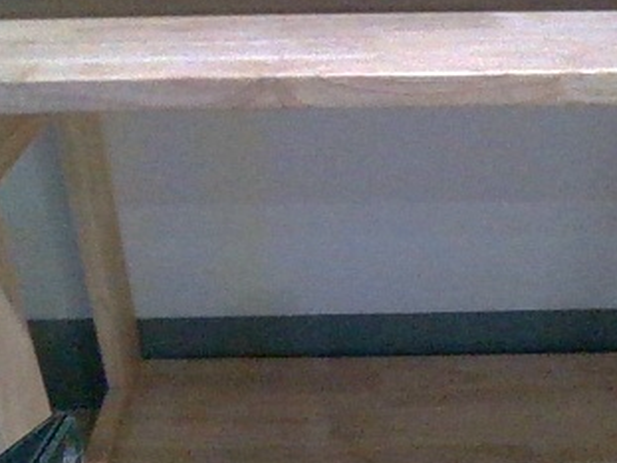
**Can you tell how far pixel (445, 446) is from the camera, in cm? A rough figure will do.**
72

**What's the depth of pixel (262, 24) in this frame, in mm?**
457

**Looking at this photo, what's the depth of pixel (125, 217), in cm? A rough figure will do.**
77

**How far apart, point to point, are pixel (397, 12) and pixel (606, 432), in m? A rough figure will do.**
0.47

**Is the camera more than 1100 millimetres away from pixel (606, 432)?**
no

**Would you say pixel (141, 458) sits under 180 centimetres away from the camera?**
yes

